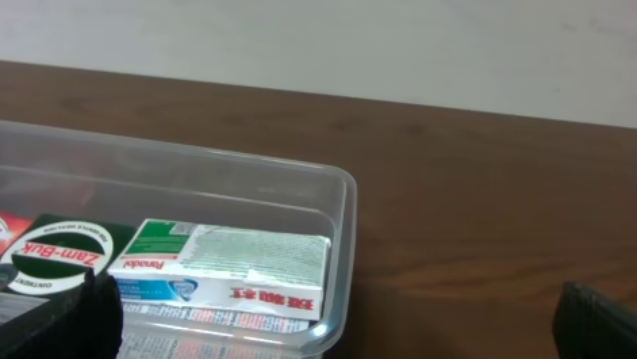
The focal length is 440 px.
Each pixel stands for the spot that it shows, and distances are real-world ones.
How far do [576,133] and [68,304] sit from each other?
640mm

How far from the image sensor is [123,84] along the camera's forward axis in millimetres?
588

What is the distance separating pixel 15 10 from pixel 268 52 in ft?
1.117

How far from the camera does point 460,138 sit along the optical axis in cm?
53.4

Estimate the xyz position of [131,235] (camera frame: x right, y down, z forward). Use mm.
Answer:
(-115, 34, 278)

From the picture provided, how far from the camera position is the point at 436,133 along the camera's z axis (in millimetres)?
544

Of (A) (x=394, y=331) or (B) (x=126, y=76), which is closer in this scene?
(A) (x=394, y=331)

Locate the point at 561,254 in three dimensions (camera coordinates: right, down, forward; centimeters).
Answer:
(21.0, 6.4, 37.2)

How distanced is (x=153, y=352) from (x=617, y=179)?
500 millimetres

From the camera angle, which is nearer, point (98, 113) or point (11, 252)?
point (11, 252)

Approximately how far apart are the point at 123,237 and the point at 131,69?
41.6 centimetres

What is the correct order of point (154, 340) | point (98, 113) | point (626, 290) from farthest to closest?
point (98, 113) > point (626, 290) > point (154, 340)

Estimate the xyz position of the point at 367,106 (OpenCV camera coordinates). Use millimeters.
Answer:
(67, -100, 594)

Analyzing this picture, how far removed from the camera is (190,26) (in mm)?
576

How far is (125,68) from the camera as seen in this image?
61.7cm

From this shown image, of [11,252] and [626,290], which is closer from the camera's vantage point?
[11,252]

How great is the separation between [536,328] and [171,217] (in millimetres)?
266

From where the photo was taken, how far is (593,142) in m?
0.557

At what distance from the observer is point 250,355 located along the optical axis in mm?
233

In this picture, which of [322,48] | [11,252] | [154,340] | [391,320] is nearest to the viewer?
[154,340]

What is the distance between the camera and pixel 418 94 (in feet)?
1.973

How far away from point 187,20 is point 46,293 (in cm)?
42.9

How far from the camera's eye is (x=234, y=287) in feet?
0.791
